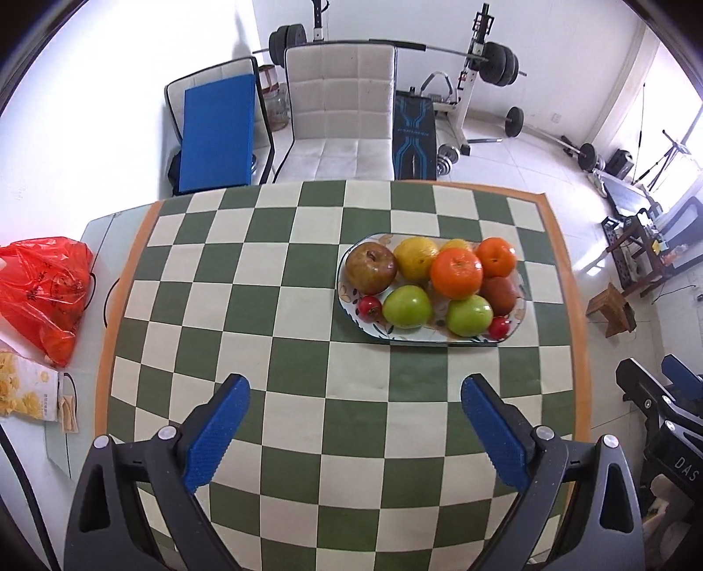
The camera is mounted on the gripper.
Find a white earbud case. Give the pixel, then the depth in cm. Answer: not found
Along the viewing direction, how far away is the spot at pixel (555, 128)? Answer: about 157.9 centimetres
